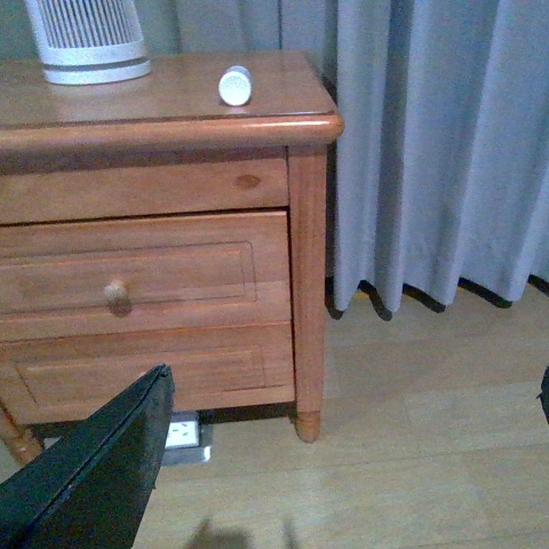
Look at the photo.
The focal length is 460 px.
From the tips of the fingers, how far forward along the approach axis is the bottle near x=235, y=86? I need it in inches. 15.4in or so.
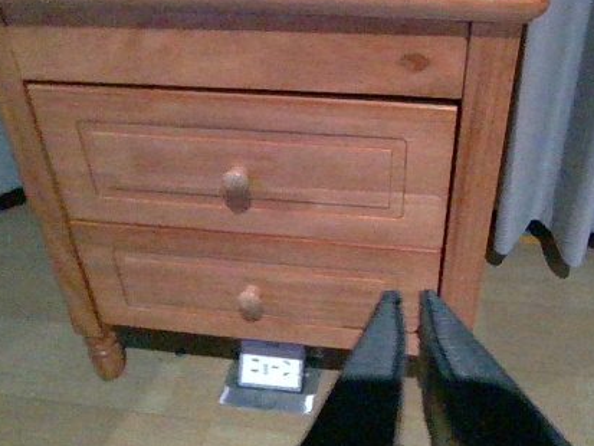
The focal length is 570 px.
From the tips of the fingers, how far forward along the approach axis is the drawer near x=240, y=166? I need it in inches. 15.4in or so.
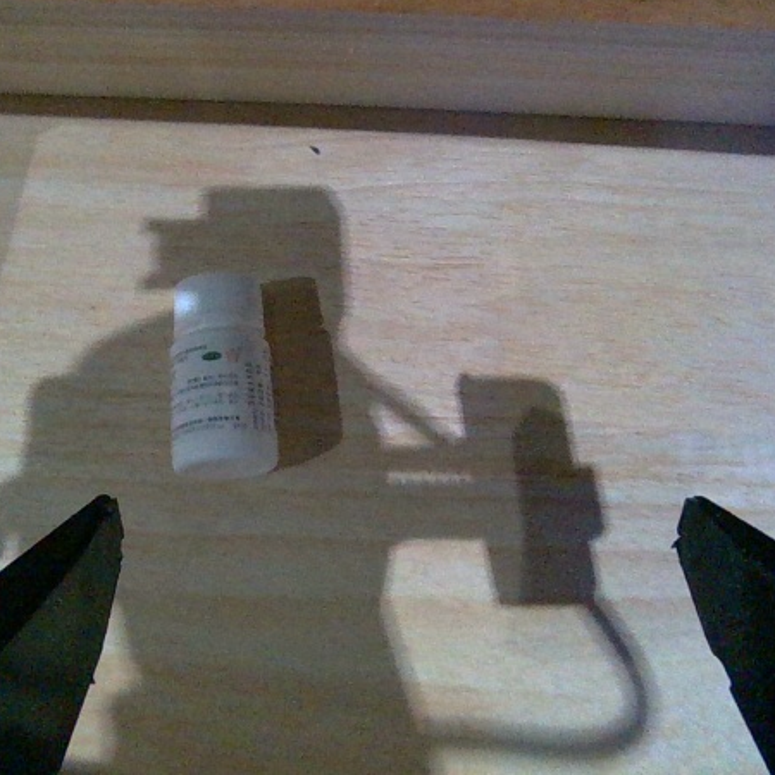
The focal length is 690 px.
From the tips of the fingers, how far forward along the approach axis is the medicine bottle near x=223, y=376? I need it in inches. 3.4in or so.
